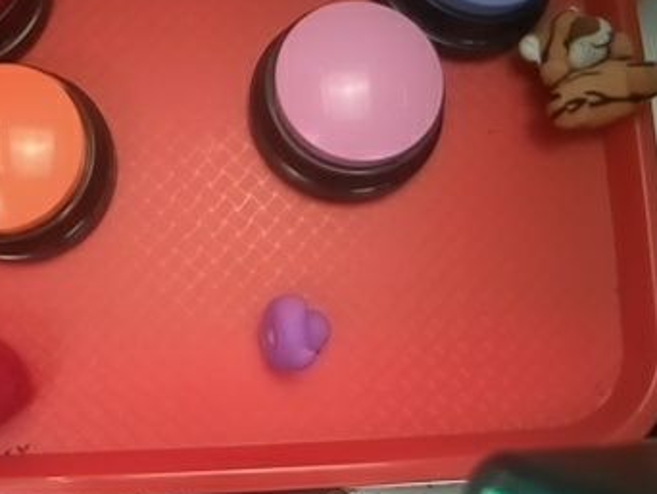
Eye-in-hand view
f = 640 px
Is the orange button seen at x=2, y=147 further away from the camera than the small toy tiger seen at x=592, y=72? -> No
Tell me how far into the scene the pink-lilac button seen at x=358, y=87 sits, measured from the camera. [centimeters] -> Approx. 27.0 cm
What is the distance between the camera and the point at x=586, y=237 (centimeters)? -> Approx. 31.3 cm
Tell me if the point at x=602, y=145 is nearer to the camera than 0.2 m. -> No
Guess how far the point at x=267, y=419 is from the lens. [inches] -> Approx. 10.8 in
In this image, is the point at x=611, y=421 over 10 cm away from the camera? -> Yes
